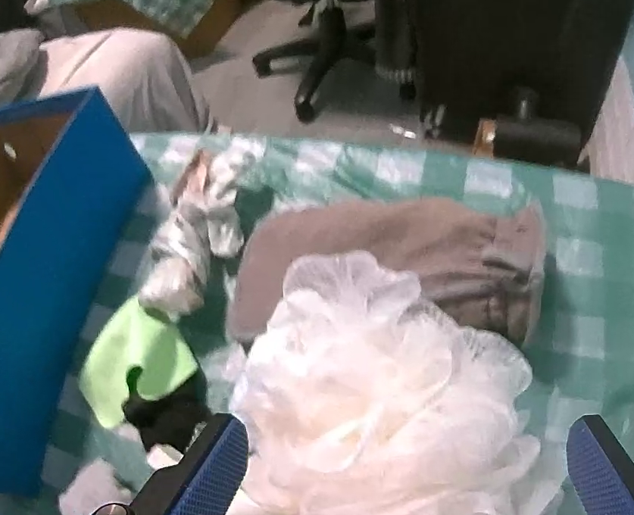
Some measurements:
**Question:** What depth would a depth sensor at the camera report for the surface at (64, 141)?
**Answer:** 310 millimetres

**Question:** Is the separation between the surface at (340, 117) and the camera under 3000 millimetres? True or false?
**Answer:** true

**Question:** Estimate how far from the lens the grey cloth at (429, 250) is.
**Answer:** 267 millimetres

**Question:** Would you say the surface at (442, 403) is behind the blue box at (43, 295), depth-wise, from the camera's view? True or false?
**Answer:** false

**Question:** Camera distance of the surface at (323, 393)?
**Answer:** 169 millimetres

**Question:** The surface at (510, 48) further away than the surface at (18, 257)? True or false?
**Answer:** true

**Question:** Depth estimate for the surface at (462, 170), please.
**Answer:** 345 millimetres

